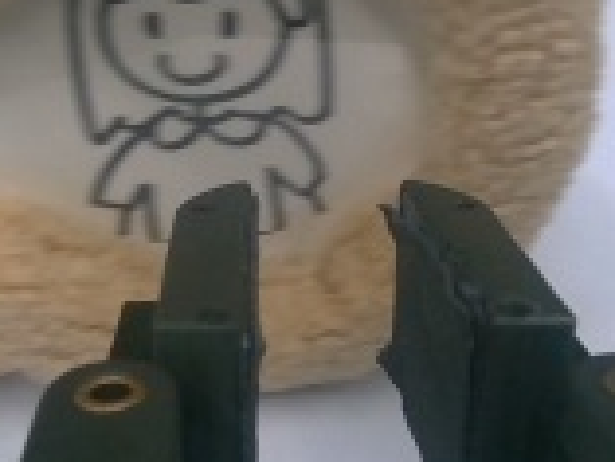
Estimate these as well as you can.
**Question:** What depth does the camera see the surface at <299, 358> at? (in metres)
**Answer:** 0.167 metres

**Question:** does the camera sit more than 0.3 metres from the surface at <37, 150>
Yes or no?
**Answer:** No

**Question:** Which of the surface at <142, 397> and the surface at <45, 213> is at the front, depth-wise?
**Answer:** The surface at <142, 397>

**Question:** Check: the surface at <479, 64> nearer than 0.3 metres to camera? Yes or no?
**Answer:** Yes

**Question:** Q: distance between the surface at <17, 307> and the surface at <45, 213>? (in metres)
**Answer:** 0.018 metres

